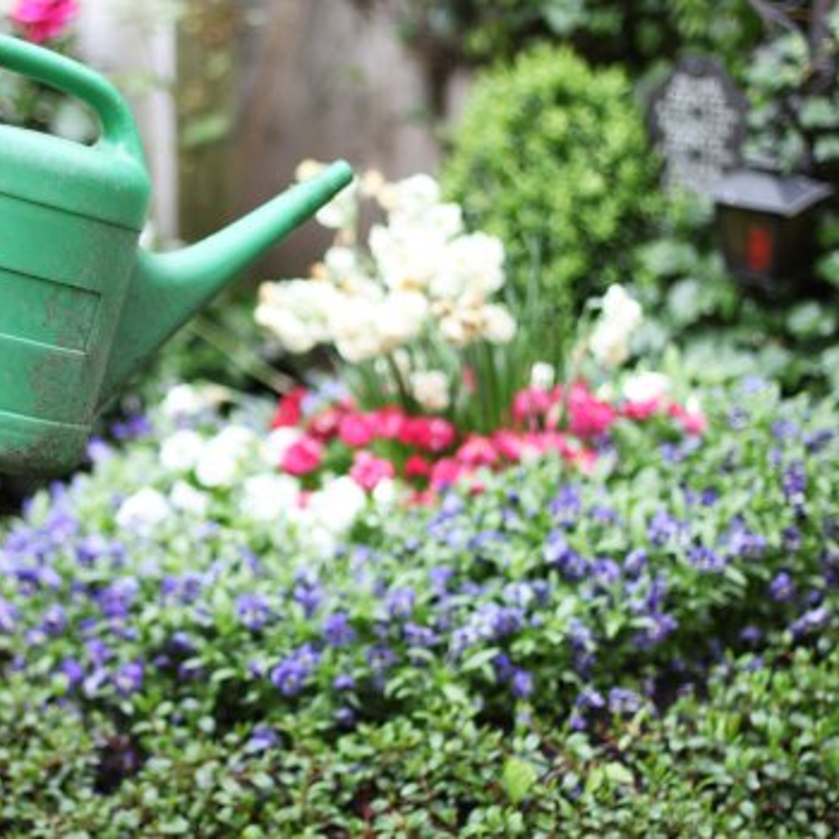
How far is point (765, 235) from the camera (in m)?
3.494
